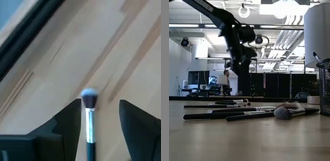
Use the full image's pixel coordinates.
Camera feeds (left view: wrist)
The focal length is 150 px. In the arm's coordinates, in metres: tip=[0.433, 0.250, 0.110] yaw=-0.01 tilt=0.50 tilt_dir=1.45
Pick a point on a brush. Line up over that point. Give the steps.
Brush: at (89, 117)
Spot straight below the gripper: (94, 105)
Error right in the image ≈ -0.007 m
Error up in the image ≈ -0.015 m
Image right, in the arm's axes = (cos(yaw), sin(yaw)) = (cos(-0.01), sin(-0.01)) = (1.000, -0.010)
Image up, in the arm's axes = (-sin(yaw), cos(yaw)) = (0.010, 1.000)
Move = error right × image right + error up × image up = -0.007 × (1.000, -0.010) + (-0.015) × (0.010, 1.000) = (-0.007, -0.015) m
Target = tip + move = (0.433, 0.250) + (-0.007, -0.015) = (0.426, 0.235) m
Distance to move = √((-0.007)² + (-0.015)²) = 0.017 m
Lined up to begin with (within 0.02 m)? 0.017 < 0.02, so yes
